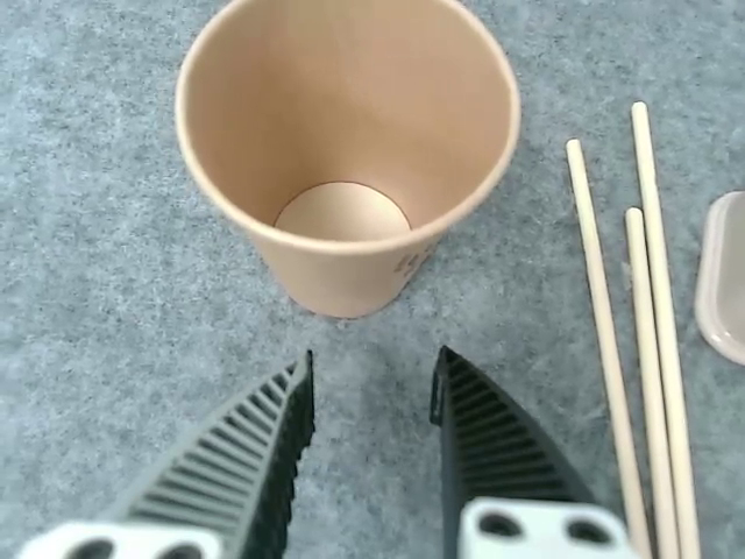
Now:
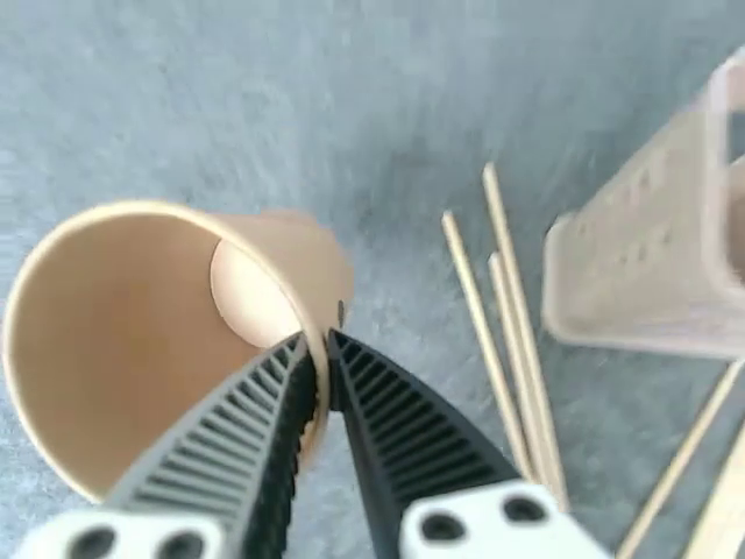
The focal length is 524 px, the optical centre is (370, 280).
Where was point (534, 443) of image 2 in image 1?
[657, 496]
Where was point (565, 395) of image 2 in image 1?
[710, 434]
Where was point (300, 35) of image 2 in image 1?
out of view
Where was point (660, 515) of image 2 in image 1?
out of view
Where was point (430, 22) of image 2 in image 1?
out of view
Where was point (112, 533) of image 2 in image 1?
on the gripper
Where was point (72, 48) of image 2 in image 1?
out of view
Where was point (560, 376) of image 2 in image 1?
[706, 404]
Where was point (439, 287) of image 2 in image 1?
[545, 231]
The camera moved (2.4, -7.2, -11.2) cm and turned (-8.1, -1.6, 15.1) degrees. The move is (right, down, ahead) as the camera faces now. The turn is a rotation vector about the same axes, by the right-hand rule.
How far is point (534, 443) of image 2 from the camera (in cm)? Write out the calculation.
Match in image 1: (657, 496)
Lens distortion: small
With the camera's turn undone = (657, 496) rotated by (8.1, 1.6, -15.1) degrees = (701, 336)
Parallax in x = 701 − 534 = 167 px
Pixels from centre = 701 − 370 = 331 px
Depth = (focal length × move right − pixels from centre × move ahead) ÷ parallax = (524 × 2.4 − 331 × (-11.2)) ÷ 167 = (1257.6 − (-3707.2)) ÷ 167 = 4964.8 ÷ 167 = 29.7 cm
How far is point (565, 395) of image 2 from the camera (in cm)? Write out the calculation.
Match in image 1: (710, 434)
Lens distortion: small
With the camera's turn undone = (710, 434) rotated by (8.1, 1.6, -15.1) degrees = (743, 265)
Parallax in x = 743 − 565 = 178 px
Pixels from centre = 743 − 370 = 373 px
Depth = (focal length × move right − pixels from centre × move ahead) ÷ parallax = (524 × 2.4 − 373 × (-11.2)) ÷ 178 = (1257.6 − (-4177.6)) ÷ 178 = 5435.2 ÷ 178 = 30.5 cm
